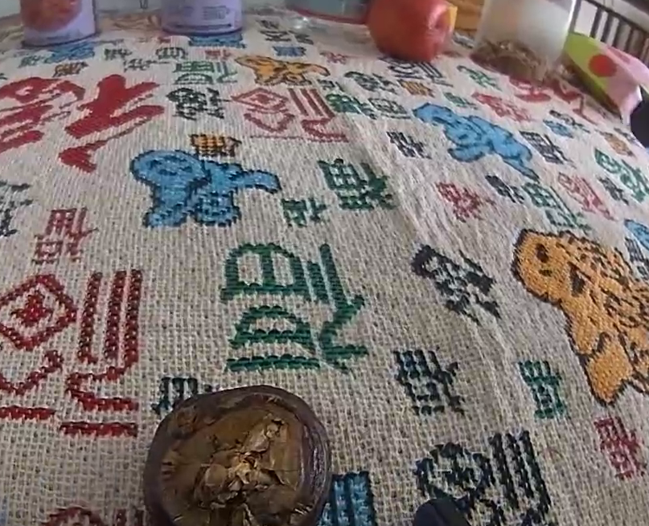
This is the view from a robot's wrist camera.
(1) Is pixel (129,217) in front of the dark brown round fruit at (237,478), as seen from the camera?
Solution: No.
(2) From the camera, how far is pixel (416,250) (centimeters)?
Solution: 18.4 centimeters.
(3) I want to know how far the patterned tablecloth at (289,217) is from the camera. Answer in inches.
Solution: 7.4 inches.
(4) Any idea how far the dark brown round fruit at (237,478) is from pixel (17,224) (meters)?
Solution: 0.139 meters.
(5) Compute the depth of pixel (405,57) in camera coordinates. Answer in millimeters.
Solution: 362 millimeters.
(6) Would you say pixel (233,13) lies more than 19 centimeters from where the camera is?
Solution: Yes.
